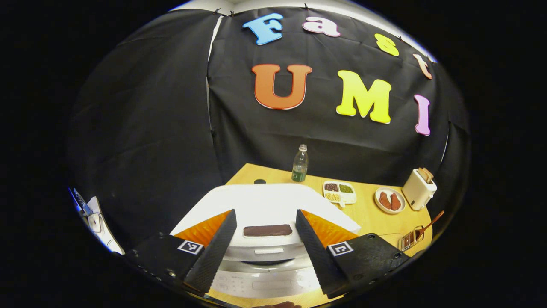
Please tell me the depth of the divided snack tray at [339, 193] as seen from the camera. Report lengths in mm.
516 mm

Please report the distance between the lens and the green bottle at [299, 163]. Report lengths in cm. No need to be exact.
55 cm

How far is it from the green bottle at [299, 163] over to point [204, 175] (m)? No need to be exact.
0.63 m

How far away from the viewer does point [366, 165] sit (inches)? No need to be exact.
27 in

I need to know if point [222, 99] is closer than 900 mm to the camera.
Yes

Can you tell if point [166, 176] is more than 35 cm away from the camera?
Yes

